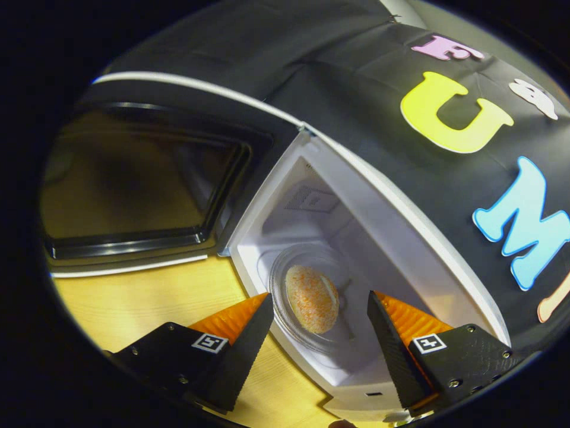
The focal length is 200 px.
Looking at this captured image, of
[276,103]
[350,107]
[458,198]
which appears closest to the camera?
[458,198]

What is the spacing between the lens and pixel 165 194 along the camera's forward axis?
165 millimetres

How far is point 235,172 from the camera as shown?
0.619ft

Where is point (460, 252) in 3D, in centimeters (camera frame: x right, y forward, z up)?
(44.3, 32.7, -11.4)

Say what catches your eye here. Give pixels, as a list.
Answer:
- food [312,290]
- microwave oven [321,238]
- glass plate [297,324]

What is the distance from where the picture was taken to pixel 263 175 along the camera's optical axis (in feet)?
0.686

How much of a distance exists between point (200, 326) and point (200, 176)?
14.6cm

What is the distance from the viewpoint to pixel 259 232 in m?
0.272

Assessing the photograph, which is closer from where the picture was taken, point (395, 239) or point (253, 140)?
point (395, 239)

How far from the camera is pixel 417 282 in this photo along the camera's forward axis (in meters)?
0.099

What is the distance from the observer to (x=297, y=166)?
8.11 inches

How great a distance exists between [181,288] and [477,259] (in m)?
0.634

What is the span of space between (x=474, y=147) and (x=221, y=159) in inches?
23.53

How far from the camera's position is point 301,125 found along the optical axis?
177 mm

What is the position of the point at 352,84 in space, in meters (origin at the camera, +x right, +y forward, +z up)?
(0.211, 0.508, 0.532)

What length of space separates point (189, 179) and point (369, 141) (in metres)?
0.552

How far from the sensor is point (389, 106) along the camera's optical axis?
1.524 ft

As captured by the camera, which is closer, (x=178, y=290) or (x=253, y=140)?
(x=253, y=140)
